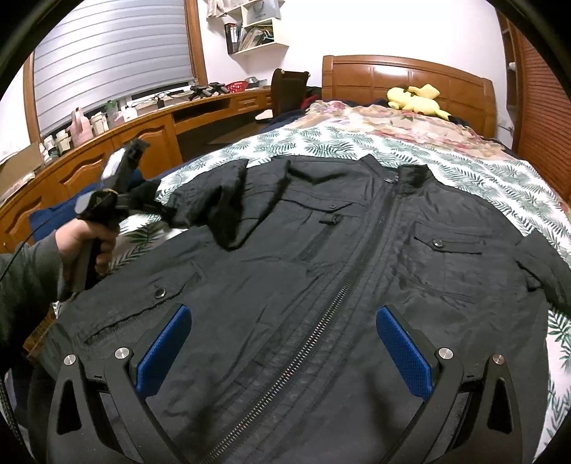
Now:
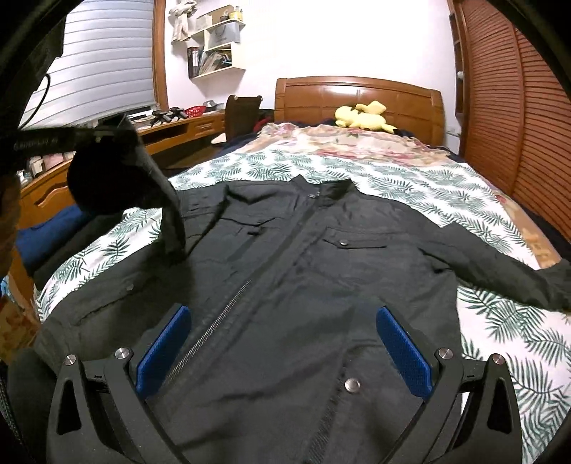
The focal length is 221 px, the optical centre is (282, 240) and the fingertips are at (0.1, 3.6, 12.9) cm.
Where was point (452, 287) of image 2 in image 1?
[544, 311]
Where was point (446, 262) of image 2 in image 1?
[538, 279]
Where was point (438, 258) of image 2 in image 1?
[532, 274]
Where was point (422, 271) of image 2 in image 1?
[520, 289]
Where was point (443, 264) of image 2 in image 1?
[535, 281]
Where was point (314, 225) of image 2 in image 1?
[400, 218]
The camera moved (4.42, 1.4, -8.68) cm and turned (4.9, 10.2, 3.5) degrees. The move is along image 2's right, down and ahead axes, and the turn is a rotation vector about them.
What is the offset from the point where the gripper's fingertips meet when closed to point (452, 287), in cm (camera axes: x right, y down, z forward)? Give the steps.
Same point in image 1: (544, 311)
Lens distortion: too large to triangulate
Depth by eye ≈ 21.9 cm
Right of the camera ≈ 22.2 cm
Down from the camera ≈ 6.1 cm
From the fingertips = (right, down, depth) - fingertips = (22.2, 6.1, 21.9) - (0.1, 3.6, 12.9) = (22.1, 2.5, 9.0) cm
Would the fingertips close on that exact spot? no
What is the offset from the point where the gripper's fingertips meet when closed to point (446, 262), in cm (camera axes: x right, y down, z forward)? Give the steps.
Same point in image 1: (538, 279)
Lens distortion: too large to triangulate
Depth by eye ≈ 24.6 cm
Right of the camera ≈ 23.2 cm
Down from the camera ≈ 3.1 cm
From the fingertips = (right, down, depth) - fingertips = (23.2, 3.1, 24.6) - (0.1, 3.6, 12.9) = (23.1, -0.5, 11.7) cm
Would the fingertips close on that exact spot? no
